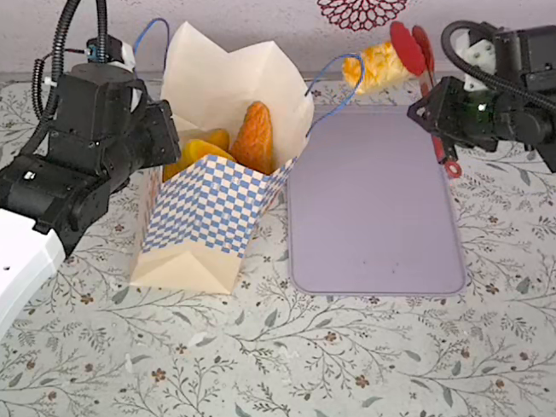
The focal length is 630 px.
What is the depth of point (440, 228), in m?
1.019
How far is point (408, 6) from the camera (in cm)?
117.6
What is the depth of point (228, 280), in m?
0.925
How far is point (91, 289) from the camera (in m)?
0.958
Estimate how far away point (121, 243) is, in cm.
100.9
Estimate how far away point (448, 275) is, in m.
0.967
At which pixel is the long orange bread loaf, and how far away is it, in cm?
(253, 147), 93.4 cm
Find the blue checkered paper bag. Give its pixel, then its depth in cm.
(202, 219), 84.5 cm
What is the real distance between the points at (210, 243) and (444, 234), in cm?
39.4
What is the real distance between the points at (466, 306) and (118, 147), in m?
0.600
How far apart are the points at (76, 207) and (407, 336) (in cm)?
58.0
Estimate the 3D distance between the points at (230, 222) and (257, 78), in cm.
25.1
